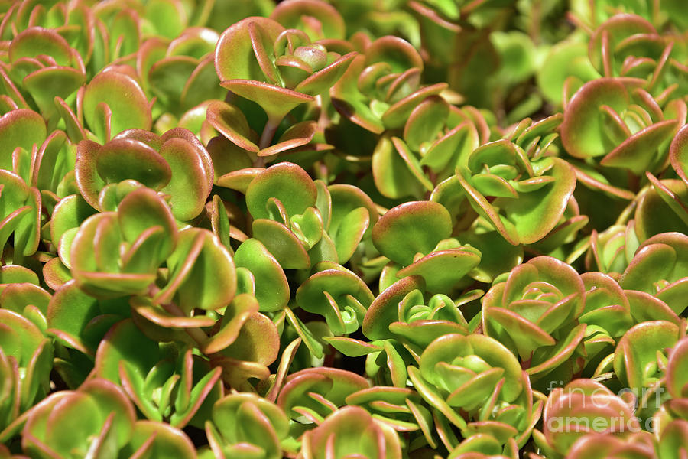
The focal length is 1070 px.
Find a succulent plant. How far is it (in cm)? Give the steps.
Position in the image: (539, 314)
Edges: (524, 264), (553, 369)
Span in pixels = √((553 - 524)² + (369 - 264)²) = 109 px
Physical span ≈ 3.0 cm
Distance from the camera = focal length × physical span / span in pixels = 1070 × 3.0 / 109 = 29.4 cm
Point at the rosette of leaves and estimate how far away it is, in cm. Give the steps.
Position in the image: (403, 328)
Edges: (349, 356), (481, 291)
Span in pixels = √((481 - 349)² + (356 - 291)²) = 147 px
Physical span ≈ 4.1 cm
Distance from the camera = focal length × physical span / span in pixels = 1070 × 4.1 / 147 = 29.8 cm
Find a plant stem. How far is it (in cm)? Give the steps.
Position in the image: (267, 139)
Edges: (258, 167), (274, 117)
Span in pixels = √((274 - 258)² + (167 - 117)²) = 52 px
Physical span ≈ 1.6 cm
Distance from the camera = focal length × physical span / span in pixels = 1070 × 1.6 / 52 = 32.9 cm
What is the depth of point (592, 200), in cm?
36.4
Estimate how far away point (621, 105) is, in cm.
34.3
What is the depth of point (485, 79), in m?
0.42
